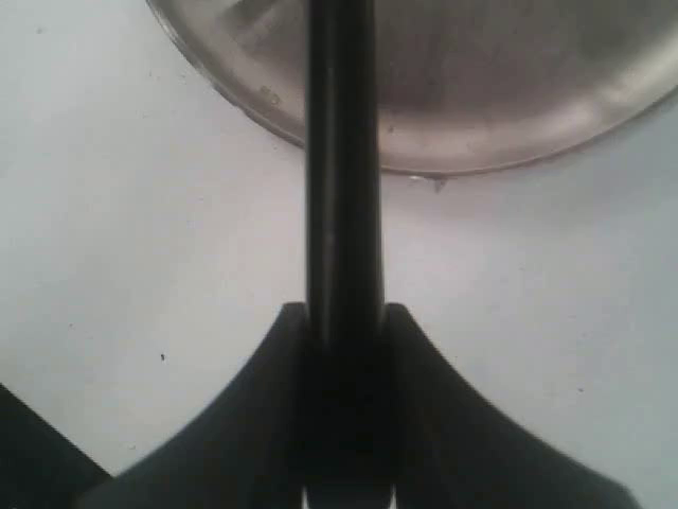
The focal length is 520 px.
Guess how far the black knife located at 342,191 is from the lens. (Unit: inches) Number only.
4.3

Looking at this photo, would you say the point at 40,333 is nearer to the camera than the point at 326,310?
No.

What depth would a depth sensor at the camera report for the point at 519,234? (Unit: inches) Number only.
9.2

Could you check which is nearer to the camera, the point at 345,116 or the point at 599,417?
point at 345,116

